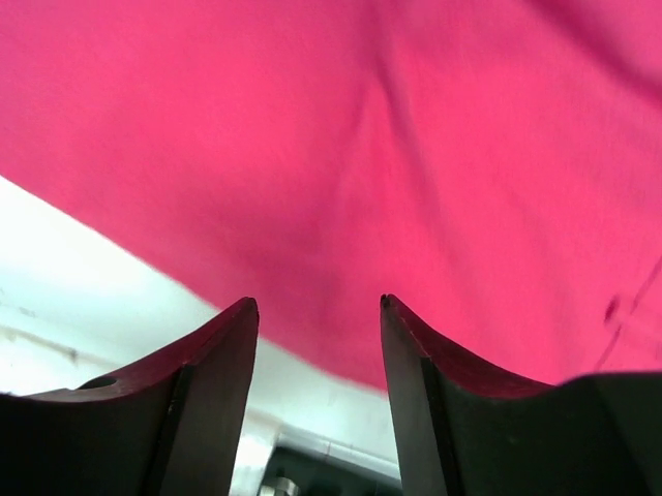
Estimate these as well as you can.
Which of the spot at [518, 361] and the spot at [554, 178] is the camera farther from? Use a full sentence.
For the spot at [518, 361] versus the spot at [554, 178], the deeper object is the spot at [518, 361].
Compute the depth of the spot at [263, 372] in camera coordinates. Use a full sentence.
The camera is separated from the spot at [263, 372] by 25.3 centimetres.
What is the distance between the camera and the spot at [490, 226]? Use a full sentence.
Relative to the camera, the spot at [490, 226] sits at a depth of 20.4 centimetres.
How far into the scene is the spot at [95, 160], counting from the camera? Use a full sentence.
Measured from the camera, the spot at [95, 160] is 21.8 centimetres away.
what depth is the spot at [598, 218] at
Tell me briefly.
The scene depth at the spot at [598, 218] is 19.6 centimetres.
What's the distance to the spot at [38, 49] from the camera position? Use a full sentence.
The spot at [38, 49] has a depth from the camera of 20.3 centimetres.
